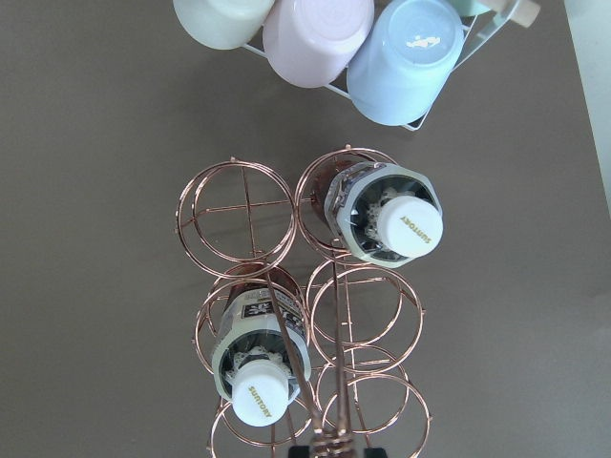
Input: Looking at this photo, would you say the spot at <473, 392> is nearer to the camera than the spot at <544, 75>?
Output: No
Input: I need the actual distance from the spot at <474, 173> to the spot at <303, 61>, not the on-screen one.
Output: 9.3 in
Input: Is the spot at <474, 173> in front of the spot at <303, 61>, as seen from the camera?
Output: No
